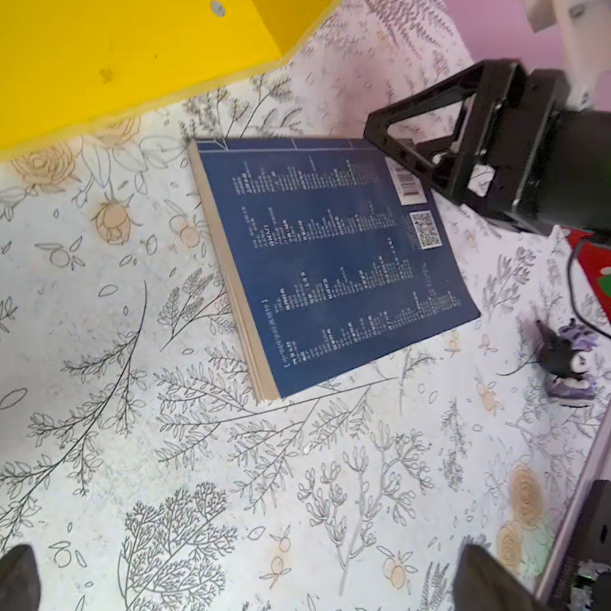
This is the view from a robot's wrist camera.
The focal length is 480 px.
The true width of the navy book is 0.13 m.
